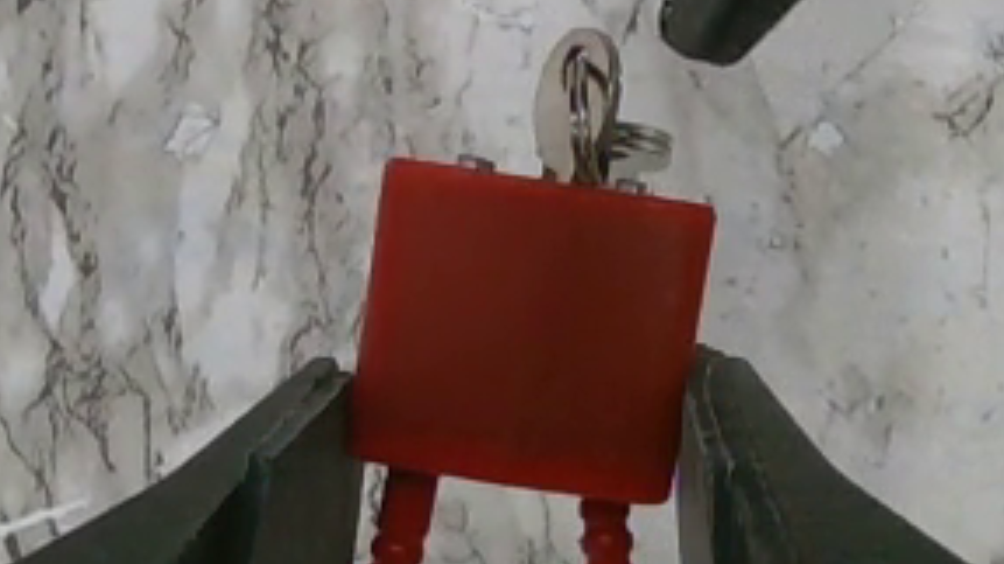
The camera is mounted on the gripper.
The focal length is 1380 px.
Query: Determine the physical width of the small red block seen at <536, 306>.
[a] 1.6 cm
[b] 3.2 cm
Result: [b] 3.2 cm
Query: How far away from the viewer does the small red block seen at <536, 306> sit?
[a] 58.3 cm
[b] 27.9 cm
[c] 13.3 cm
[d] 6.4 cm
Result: [c] 13.3 cm
